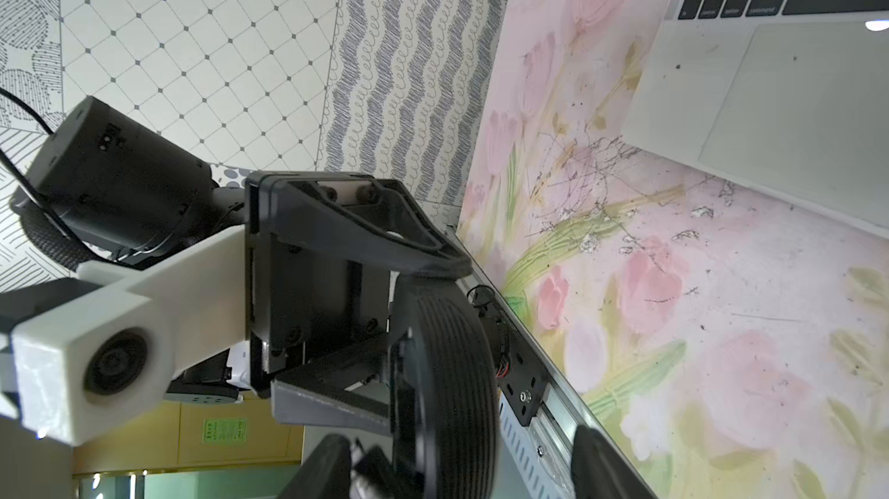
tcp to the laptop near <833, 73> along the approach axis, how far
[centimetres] 15.9
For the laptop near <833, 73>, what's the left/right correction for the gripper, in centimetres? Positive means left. -19.8
